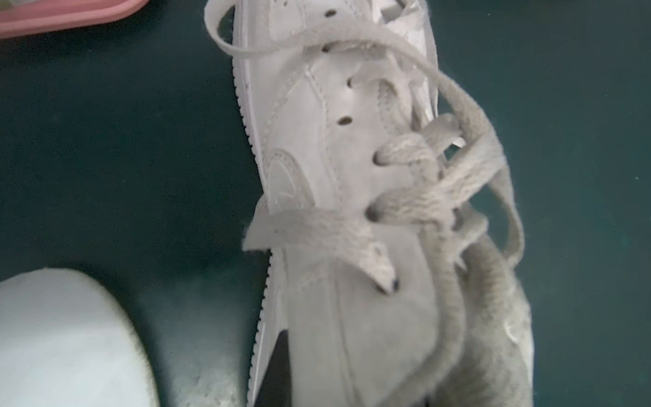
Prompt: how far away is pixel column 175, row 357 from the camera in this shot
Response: 143 mm, roughly.

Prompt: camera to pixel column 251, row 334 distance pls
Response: It's 156 mm away.

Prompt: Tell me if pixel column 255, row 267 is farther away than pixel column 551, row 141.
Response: no

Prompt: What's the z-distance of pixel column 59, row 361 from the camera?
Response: Estimated at 111 mm.

